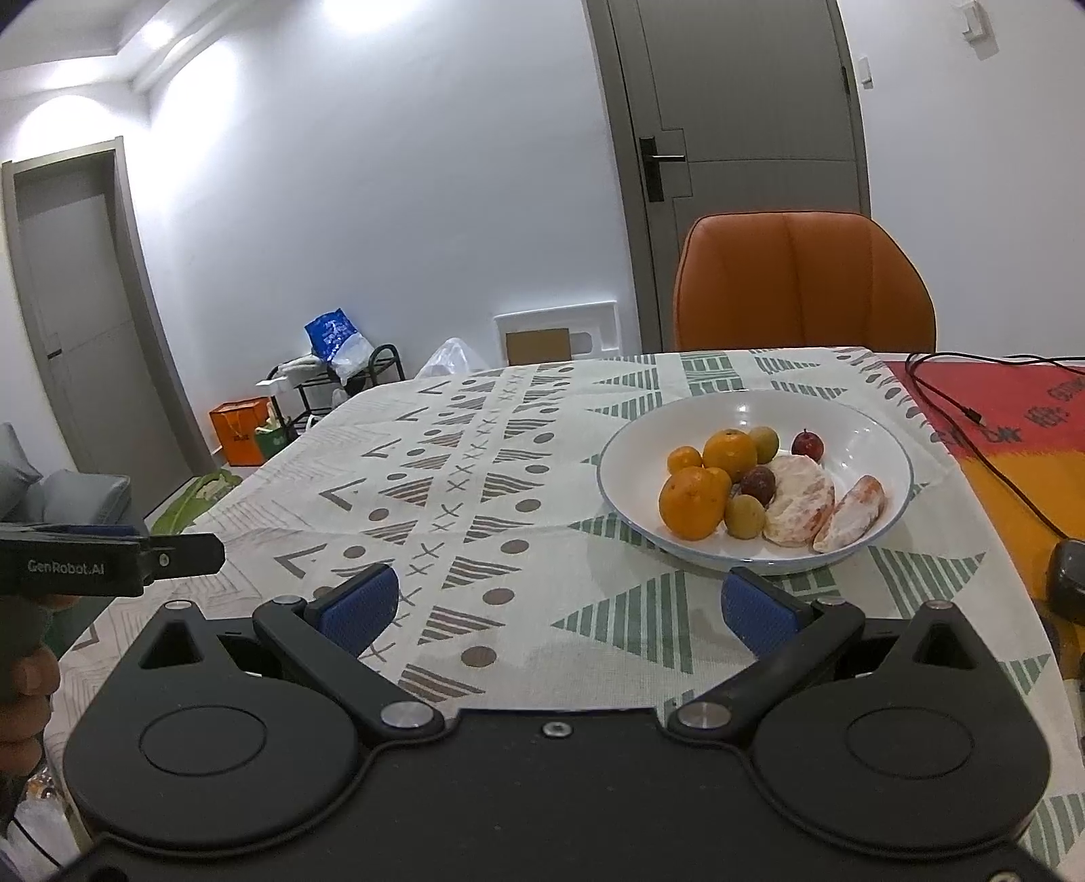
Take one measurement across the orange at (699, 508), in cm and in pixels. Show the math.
Physical span ~ 4.0 cm
Edges: (664, 485), (720, 522)
Apparent span = sqrt((720 - 664)**2 + (522 - 485)**2) = 67 px
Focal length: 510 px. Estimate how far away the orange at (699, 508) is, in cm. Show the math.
Distance from the camera = focal length * physical span / apparent span = 510 * 4.0 / 67 = 30.4 cm
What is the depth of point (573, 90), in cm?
142.2
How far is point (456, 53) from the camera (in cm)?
139.9
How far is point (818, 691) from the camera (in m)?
0.06
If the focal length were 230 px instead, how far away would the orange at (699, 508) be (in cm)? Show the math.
Distance from the camera = focal length * physical span / apparent span = 230 * 4.0 / 67 = 13.7 cm
